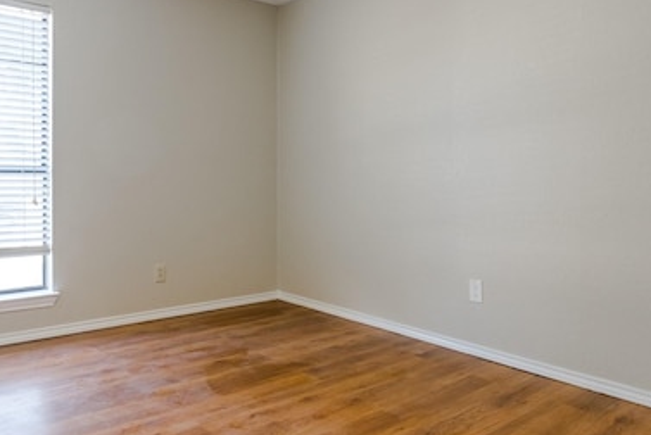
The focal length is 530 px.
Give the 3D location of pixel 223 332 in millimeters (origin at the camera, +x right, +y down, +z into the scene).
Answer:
(-696, 765, 3582)

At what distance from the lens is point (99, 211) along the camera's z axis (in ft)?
11.6

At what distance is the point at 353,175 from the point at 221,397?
1.97 meters

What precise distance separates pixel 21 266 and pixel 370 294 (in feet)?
7.72

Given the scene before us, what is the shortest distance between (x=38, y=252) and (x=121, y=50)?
1.48 meters

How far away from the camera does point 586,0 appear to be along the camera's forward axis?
2.72 metres

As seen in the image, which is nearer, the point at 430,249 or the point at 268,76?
the point at 430,249

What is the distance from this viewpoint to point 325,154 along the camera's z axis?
164 inches

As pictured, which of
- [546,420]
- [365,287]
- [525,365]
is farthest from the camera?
[365,287]

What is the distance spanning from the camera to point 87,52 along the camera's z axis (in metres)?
3.39

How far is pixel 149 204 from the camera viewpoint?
379cm

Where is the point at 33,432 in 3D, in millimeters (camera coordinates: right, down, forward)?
(-1180, 864, 2103)

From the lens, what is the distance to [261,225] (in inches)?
177

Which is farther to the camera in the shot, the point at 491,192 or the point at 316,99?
the point at 316,99

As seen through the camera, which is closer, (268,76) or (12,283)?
(12,283)

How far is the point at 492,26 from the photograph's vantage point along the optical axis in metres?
3.09

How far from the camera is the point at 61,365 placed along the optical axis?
285cm

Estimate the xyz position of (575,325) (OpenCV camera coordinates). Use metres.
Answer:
(1.25, 0.53, 2.86)

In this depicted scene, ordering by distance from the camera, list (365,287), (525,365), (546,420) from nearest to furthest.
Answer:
1. (546,420)
2. (525,365)
3. (365,287)

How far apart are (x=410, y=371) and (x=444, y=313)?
0.60m

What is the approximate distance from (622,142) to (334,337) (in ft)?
6.50

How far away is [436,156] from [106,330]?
2.46 meters

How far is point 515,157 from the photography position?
3042mm
